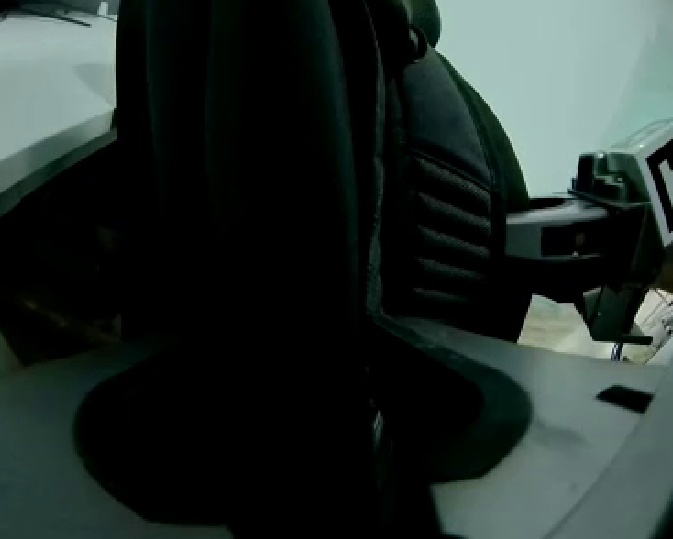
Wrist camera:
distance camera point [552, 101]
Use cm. ~135.1 centimeters
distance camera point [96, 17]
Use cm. ~46.9 centimeters
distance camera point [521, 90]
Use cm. ~128.2 centimeters
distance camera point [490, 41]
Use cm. ~106.7 centimeters
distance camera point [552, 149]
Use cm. ~159.1 centimeters
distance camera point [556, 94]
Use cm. ~131.7 centimeters
